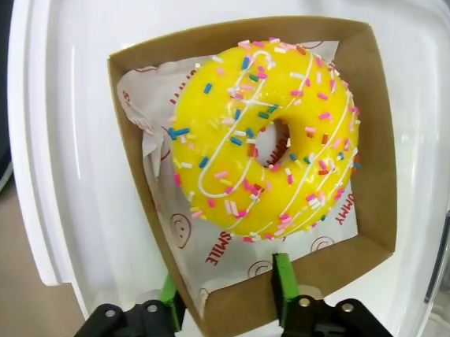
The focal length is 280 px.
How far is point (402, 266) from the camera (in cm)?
22.3
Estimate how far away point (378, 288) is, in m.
0.22
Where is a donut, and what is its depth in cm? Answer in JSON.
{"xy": [258, 83], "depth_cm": 10.6}
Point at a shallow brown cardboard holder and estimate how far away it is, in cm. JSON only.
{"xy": [239, 308], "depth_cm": 14.3}
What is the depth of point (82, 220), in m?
0.12
